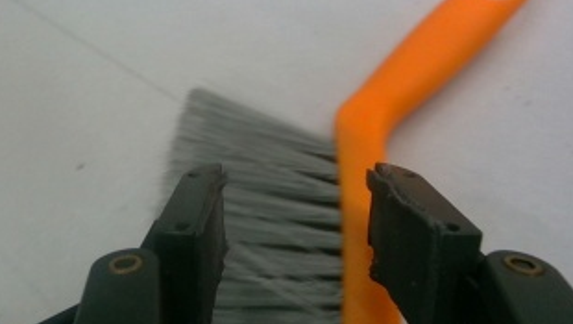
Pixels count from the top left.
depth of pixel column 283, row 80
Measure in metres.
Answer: 0.171
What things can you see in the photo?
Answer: A brush, two gripper fingers and a pale surface.
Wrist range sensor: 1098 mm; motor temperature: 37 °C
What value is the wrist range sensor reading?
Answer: 1098 mm
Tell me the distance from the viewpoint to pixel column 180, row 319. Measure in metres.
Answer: 0.071
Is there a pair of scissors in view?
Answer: No, there are no scissors.
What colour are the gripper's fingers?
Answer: The gripper's fingers are black.
